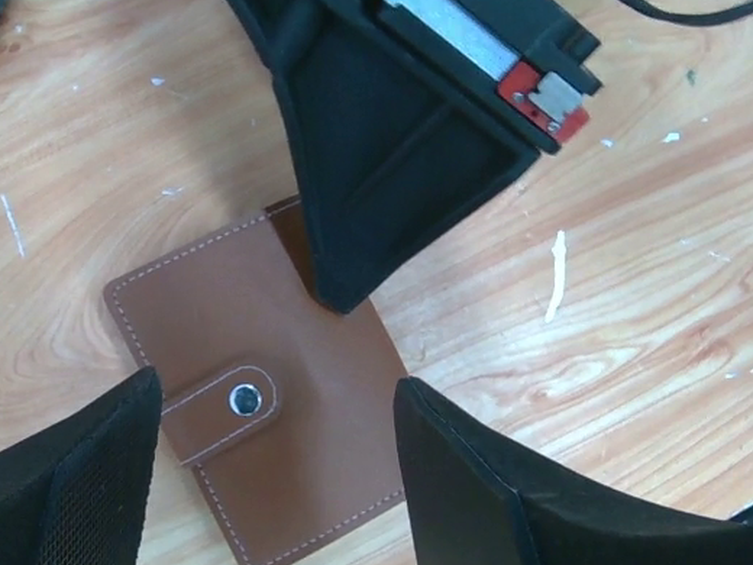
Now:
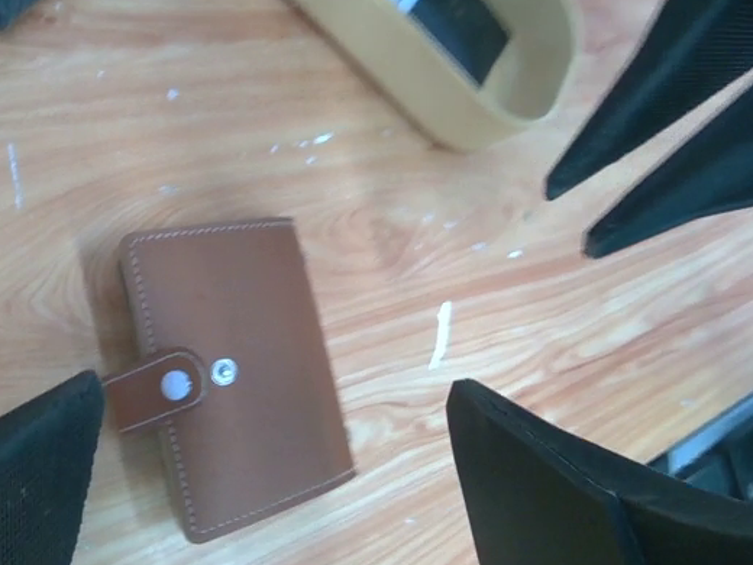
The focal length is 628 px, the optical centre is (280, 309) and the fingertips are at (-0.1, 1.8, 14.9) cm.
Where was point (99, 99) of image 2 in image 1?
[79, 116]
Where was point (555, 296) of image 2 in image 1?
[751, 179]
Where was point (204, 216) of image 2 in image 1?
[211, 214]
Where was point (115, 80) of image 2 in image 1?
[92, 88]
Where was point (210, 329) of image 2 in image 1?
[222, 351]
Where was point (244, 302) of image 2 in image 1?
[258, 310]
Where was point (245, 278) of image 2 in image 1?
[255, 283]
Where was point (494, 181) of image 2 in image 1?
[622, 45]
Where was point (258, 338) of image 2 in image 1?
[283, 347]
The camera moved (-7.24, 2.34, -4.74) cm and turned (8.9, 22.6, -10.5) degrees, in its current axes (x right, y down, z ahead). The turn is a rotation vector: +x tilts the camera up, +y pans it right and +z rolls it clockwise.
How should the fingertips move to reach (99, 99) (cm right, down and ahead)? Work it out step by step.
In image 1: (79, 116)
Lens distortion: small
Without the rotation = (79, 116) rotated by (-8.9, -22.6, 10.5) degrees = (-192, 124)
Disparity in x = -192 - 99 = -291 px
Pixels from centre = -192 - 280 = -472 px
Depth = (focal length * move right - pixels from centre * move ahead) / disparity = (628 * (-7.24) - (-472) * (-4.74)) / (-291) = (-4546.72 - 2237.28) / (-291) = -6784 / (-291) = 23.3 cm
Right of the camera = (x - centre x) * depth / focal length = (99 - 280) * 23.3 / 628 = -6.7 cm
Down from the camera = (y - centre y) * depth / focal length = (99 - 309) * 23.3 / 628 = -7.8 cm
Offset = (right, down, depth) - fingertips = (-6.7, -7.8, 23.3) - (-0.1, 1.8, 14.9) = (-6.6, -9.6, 8.4) cm
Between the fingers? no
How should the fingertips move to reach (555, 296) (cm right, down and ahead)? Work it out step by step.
In image 1: (751, 179)
Lens distortion: small
Without the rotation = (751, 179) rotated by (-8.9, -22.6, 10.5) degrees = (442, 344)
Disparity in x = 442 - 555 = -113 px
Pixels from centre = 442 - 280 = 162 px
Depth = (focal length * move right - pixels from centre * move ahead) / disparity = (628 * (-7.24) - 162 * (-4.74)) / (-113) = (-4546.72 - (-767.88)) / (-113) = -3778.84 / (-113) = 33.4 cm
Right of the camera = (x - centre x) * depth / focal length = (555 - 280) * 33.4 / 628 = 14.6 cm
Down from the camera = (y - centre y) * depth / focal length = (296 - 309) * 33.4 / 628 = -0.7 cm
Offset = (right, down, depth) - fingertips = (14.6, -0.7, 33.4) - (-0.1, 1.8, 14.9) = (14.7, -2.5, 18.5) cm
Between the fingers? no
